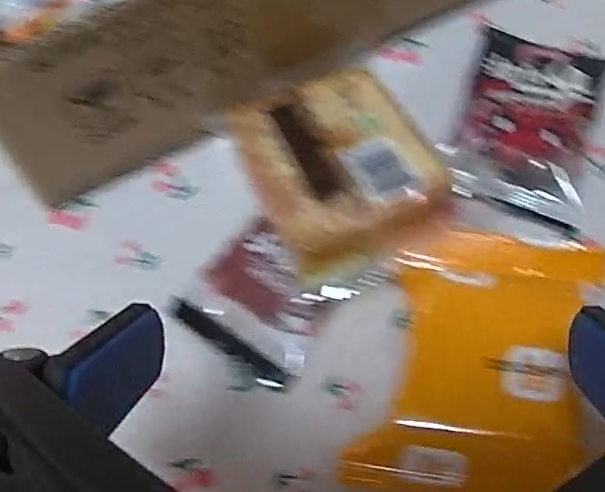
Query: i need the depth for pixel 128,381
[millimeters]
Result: It's 130 mm away.
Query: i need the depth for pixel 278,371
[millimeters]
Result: It's 219 mm away.
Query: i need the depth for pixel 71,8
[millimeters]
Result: It's 265 mm away.
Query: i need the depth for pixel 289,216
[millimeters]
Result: It's 218 mm away.
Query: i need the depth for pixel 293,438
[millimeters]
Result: It's 210 mm away.
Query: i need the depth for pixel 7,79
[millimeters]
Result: It's 197 mm away.
